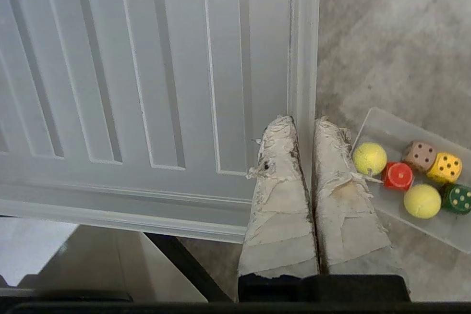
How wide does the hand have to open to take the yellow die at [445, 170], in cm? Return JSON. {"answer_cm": 5.2}
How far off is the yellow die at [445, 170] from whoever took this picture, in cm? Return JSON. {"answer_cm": 58.9}
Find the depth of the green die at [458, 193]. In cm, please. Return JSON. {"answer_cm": 57.7}
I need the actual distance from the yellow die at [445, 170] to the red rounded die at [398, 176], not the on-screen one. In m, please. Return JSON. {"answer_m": 0.092}
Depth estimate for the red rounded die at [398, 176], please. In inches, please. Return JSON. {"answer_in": 23.3}
